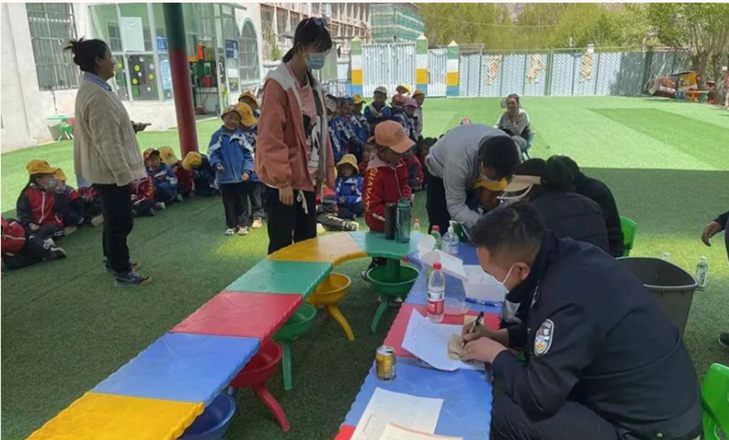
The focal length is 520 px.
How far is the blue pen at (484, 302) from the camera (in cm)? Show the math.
Edges: (464, 300), (502, 304)
Real size across the line of sight ~ 17.6 cm
Apparent size = sqrt((502 - 464)**2 + (304 - 300)**2) = 38 px
Distance = focal length * real size / apparent size = 520 * 17.6 / 38 = 240.8 cm
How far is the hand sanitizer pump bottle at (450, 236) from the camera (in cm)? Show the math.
Edges: (451, 221), (450, 254)
Real size across the line of sight ~ 19.9 cm
Apparent size = sqrt((451 - 450)**2 + (254 - 221)**2) = 33 px
Distance = focal length * real size / apparent size = 520 * 19.9 / 33 = 313.6 cm
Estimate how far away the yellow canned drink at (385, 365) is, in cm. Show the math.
Edges: (386, 345), (385, 380)
Real size across the line of sight ~ 12.0 cm
Apparent size = sqrt((386 - 385)**2 + (380 - 345)**2) = 35 px
Distance = focal length * real size / apparent size = 520 * 12.0 / 35 = 178.3 cm
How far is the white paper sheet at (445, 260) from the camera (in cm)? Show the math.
Edges: (419, 243), (464, 280)
Real size across the line of sight ~ 29.3 cm
Apparent size = sqrt((464 - 419)**2 + (280 - 243)**2) = 58 px
Distance = focal length * real size / apparent size = 520 * 29.3 / 58 = 262.7 cm
